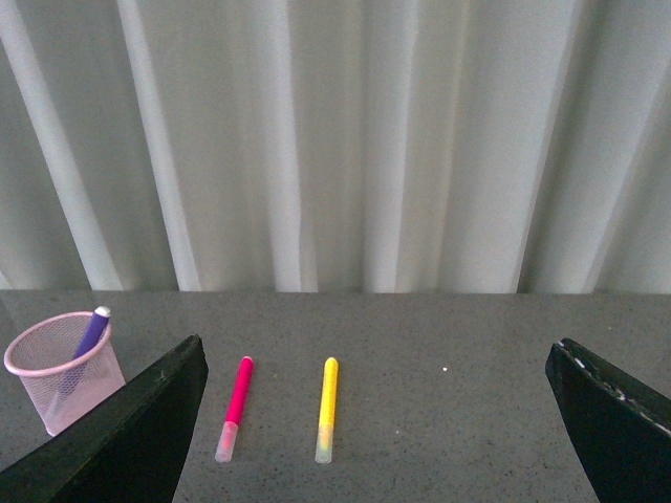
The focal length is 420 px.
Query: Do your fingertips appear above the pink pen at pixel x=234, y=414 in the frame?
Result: yes
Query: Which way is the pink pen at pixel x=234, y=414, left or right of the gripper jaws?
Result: left
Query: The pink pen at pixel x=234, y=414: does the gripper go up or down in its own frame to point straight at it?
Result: down
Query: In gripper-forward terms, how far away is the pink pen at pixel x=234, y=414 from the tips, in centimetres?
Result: 21.5
